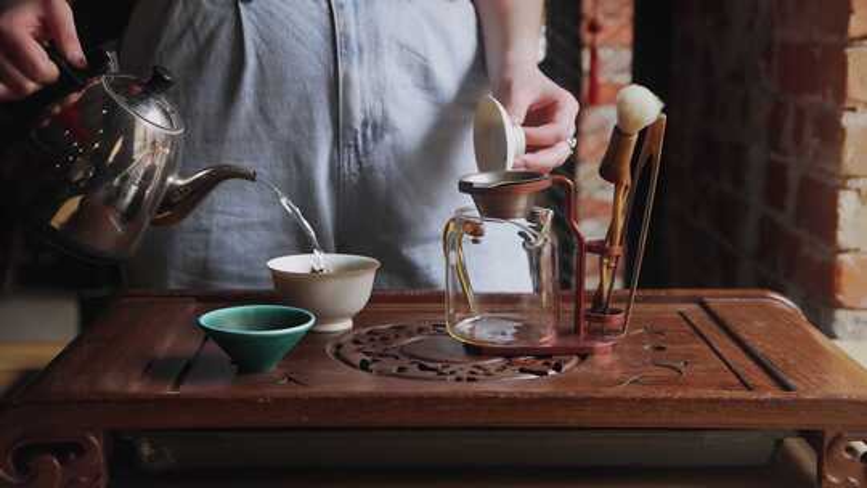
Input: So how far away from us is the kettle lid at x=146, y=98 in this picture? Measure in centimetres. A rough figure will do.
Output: 164cm
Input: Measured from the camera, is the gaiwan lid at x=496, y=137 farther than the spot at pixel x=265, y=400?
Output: Yes
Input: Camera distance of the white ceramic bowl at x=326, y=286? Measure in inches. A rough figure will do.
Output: 65in
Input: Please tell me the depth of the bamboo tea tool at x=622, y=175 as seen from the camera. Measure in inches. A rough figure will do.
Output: 64in
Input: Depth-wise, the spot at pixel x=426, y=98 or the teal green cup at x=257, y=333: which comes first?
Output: The teal green cup at x=257, y=333
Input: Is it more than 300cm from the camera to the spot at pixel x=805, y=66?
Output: No
